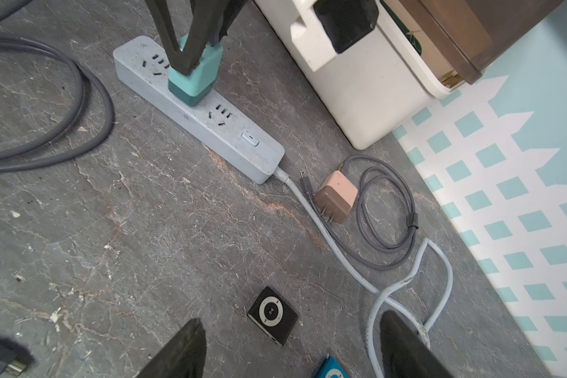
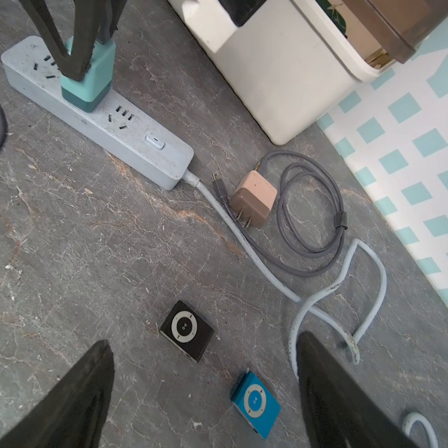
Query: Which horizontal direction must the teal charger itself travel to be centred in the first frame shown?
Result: Right
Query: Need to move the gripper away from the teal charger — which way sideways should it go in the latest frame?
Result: Right
